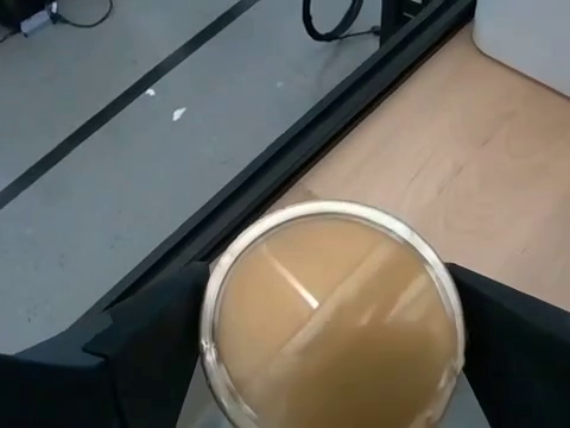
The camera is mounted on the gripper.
Question: camera distance: the tan-topped tub at x=334, y=312 less than the point at x=69, y=294?
Answer: Yes.

Question: Report the depth value at the point at x=221, y=96. (Unit: m)
Answer: 1.38 m.

Question: Is it the point at x=99, y=222 or the point at x=11, y=153 that's farther from the camera?
Answer: The point at x=11, y=153.

Question: Find the depth of the point at x=217, y=39. (Unit: m)
Answer: 1.51 m.

Question: Camera distance of the point at x=400, y=334 (m)?
Answer: 0.08 m.

Question: What's the distance to the point at x=0, y=350 from the camera position (m)?
Answer: 1.13 m.

Question: Judging from the image, how far is the point at x=99, y=222 from the point at x=0, y=350 (m)?
Answer: 0.46 m.

